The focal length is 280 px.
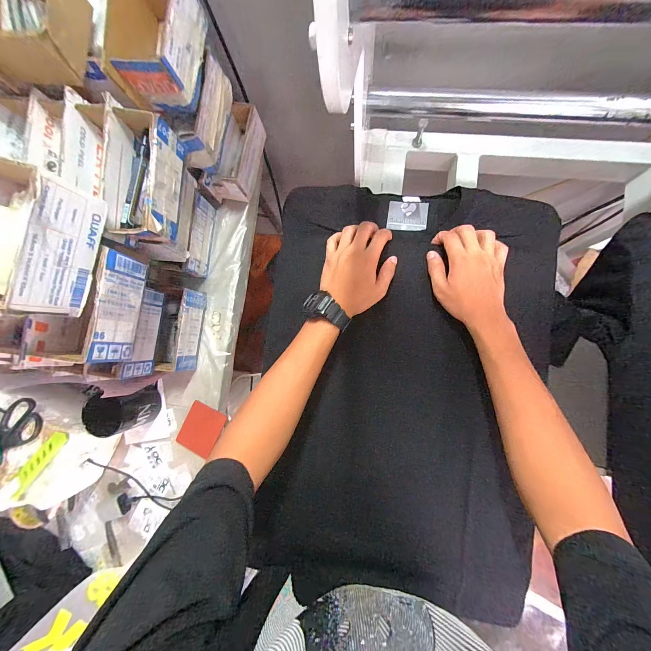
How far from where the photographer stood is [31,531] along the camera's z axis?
0.571 m

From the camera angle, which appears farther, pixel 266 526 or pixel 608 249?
pixel 608 249

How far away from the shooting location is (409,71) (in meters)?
0.488

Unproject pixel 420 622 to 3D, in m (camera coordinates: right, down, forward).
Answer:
(0.085, 0.268, 0.248)

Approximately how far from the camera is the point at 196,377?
0.575 m

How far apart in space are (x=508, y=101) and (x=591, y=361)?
441mm

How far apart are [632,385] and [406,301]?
0.364m

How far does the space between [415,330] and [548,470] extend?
22.1 cm

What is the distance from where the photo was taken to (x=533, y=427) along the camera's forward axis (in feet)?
0.971

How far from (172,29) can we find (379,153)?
0.365m

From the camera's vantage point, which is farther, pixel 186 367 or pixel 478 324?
pixel 186 367

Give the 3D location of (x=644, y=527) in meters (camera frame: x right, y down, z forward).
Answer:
(0.455, 0.288, 0.392)

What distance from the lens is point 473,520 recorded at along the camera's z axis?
1.236 feet

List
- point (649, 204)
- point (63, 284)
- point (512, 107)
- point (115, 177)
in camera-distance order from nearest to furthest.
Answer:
point (63, 284)
point (115, 177)
point (512, 107)
point (649, 204)

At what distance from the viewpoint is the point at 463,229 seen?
14.90 inches

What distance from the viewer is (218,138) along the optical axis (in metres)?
0.489

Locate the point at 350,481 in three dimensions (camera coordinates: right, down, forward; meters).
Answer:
(0.037, 0.233, 0.412)

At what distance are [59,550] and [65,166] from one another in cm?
75.0

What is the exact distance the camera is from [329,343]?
36.7 cm

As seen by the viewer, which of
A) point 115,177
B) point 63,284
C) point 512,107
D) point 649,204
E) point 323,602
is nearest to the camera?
point 323,602

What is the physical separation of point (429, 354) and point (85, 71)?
0.612m

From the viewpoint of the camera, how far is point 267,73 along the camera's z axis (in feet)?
1.986

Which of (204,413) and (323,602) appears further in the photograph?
(204,413)
